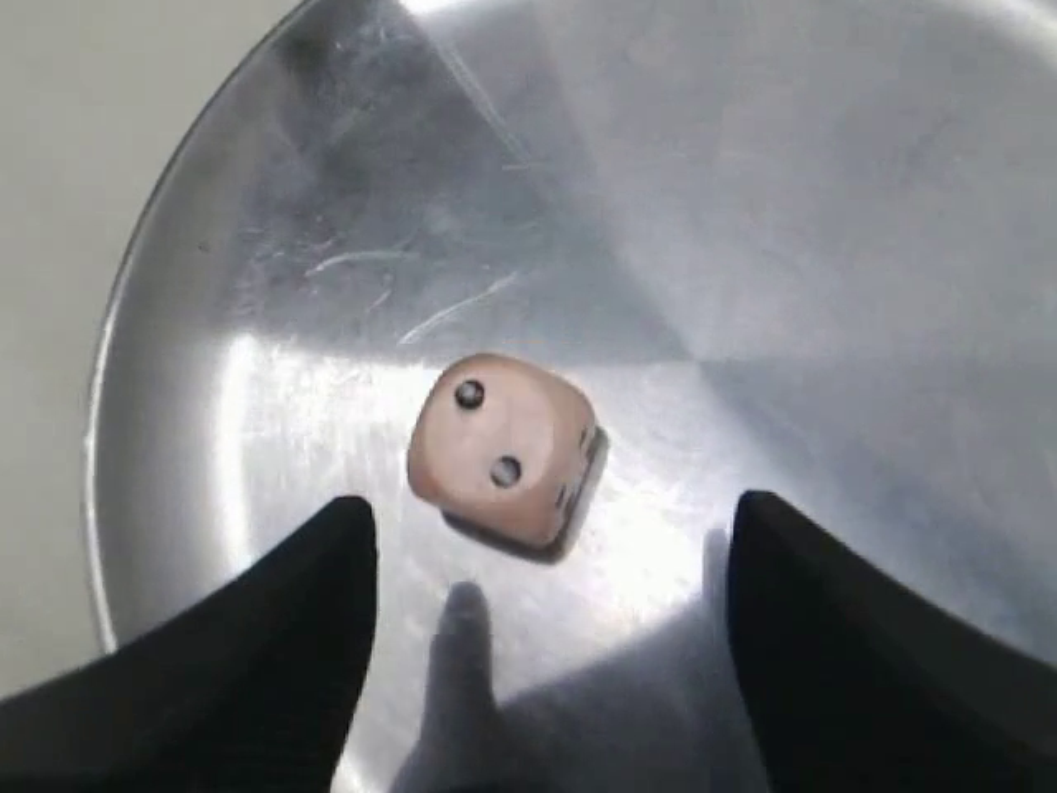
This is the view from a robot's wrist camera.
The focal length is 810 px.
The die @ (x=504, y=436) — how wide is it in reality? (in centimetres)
3.3 centimetres

